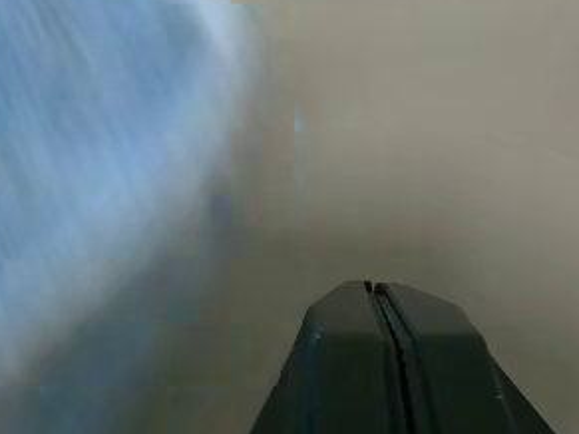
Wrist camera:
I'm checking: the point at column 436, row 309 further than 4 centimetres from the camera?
yes
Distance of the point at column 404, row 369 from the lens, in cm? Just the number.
7.3
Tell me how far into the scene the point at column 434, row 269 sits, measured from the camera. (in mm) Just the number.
205
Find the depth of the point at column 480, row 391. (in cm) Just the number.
7.0
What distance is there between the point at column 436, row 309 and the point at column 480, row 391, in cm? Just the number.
1.3
